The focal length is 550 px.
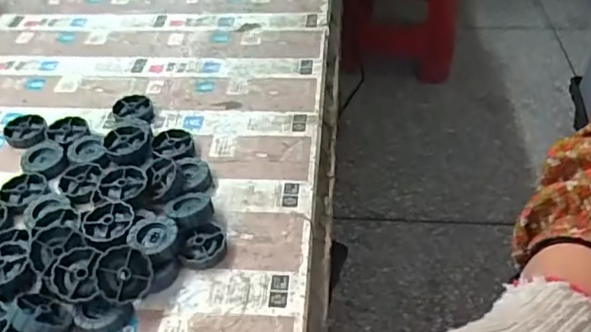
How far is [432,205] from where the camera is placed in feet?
4.26

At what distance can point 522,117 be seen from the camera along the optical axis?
4.858ft

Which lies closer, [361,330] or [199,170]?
[199,170]

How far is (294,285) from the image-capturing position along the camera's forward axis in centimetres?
40.3

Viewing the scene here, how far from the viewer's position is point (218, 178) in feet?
1.57

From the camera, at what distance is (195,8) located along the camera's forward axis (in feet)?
2.16

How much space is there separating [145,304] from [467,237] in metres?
0.99

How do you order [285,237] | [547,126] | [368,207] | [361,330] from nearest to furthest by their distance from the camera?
1. [285,237]
2. [361,330]
3. [368,207]
4. [547,126]

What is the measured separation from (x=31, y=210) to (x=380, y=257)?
2.890 ft

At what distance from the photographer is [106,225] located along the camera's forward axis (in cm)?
42.1

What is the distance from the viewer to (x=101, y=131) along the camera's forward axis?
1.734 ft

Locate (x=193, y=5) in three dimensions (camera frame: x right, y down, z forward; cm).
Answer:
(-12.4, -19.5, 66.4)

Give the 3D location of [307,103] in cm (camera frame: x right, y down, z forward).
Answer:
(1.2, -6.2, 54.8)

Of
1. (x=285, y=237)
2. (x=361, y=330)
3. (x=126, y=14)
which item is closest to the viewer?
(x=285, y=237)

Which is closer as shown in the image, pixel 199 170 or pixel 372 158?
pixel 199 170

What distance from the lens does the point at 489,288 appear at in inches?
46.20

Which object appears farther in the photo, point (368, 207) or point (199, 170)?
point (368, 207)

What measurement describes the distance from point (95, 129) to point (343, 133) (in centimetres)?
90.9

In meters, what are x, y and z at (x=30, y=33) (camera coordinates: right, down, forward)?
(-0.323, -0.161, 0.664)

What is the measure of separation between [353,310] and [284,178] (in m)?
0.73

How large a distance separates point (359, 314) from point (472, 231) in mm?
339

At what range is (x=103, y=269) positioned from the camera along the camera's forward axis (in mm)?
374

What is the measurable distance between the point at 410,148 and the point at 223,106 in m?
0.89
